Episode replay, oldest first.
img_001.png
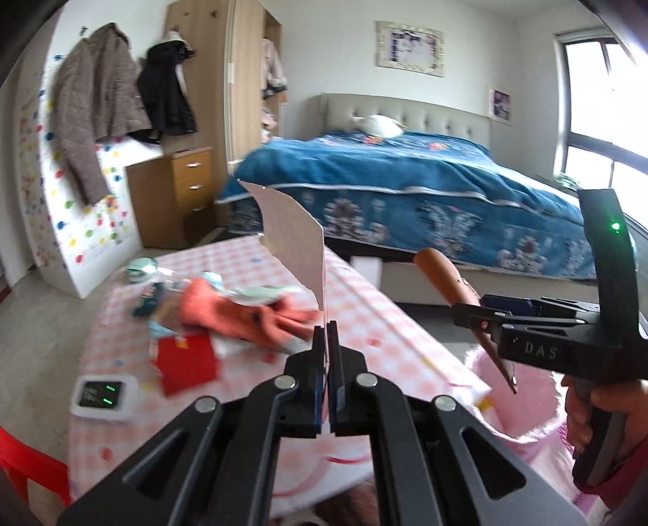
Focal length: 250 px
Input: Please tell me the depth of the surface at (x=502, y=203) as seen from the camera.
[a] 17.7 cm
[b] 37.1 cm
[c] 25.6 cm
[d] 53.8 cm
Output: d
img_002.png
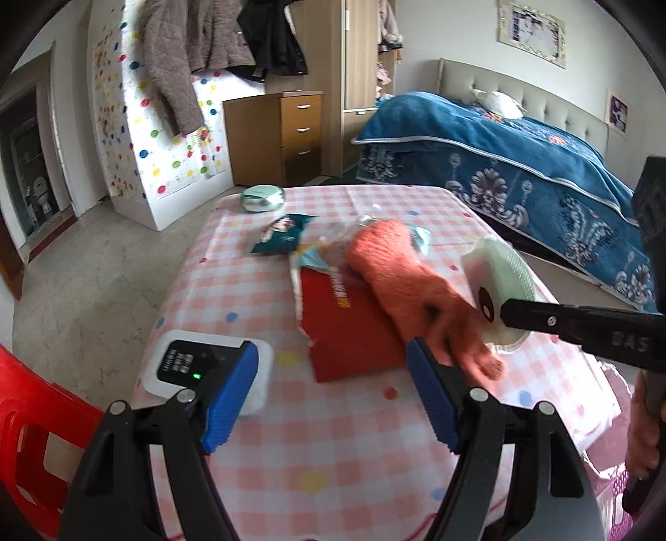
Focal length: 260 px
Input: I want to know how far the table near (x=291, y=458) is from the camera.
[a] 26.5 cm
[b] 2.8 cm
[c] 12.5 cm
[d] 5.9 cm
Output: c
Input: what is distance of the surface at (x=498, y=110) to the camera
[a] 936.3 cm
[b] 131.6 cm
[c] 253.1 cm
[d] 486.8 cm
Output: b
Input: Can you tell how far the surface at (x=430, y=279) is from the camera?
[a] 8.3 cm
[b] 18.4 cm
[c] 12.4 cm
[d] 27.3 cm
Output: b
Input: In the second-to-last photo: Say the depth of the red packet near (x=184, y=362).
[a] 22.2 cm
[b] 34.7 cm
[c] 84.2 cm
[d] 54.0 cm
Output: a
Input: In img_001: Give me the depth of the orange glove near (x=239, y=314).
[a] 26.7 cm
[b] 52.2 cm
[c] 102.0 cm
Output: a
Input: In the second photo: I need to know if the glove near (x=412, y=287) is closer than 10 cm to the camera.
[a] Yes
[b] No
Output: b
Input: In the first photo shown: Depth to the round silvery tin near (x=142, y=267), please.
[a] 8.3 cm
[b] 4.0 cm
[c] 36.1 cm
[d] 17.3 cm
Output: c
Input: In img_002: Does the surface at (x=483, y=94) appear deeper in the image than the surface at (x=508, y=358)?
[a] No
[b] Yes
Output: b
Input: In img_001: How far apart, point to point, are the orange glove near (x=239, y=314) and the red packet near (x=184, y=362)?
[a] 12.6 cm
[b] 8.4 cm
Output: b
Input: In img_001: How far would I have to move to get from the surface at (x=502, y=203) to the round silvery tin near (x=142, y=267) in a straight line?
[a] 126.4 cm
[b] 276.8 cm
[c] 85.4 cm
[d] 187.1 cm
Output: c
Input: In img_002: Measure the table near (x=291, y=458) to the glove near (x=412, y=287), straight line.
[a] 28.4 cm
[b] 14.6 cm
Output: b
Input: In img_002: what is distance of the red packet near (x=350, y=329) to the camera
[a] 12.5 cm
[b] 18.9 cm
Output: b
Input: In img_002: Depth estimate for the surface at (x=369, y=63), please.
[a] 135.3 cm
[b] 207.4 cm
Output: a
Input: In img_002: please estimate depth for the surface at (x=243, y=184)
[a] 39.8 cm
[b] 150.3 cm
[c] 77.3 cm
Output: b
